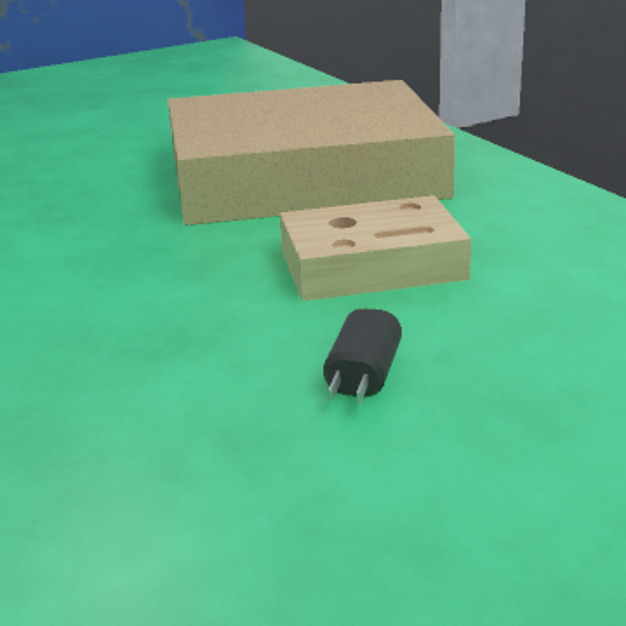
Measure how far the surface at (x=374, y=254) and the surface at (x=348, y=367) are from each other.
10.9 cm.
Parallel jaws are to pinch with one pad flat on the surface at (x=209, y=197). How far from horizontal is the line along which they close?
0°.
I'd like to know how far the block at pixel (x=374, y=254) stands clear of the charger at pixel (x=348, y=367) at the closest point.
5.4 cm.
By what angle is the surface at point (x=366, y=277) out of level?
90°.
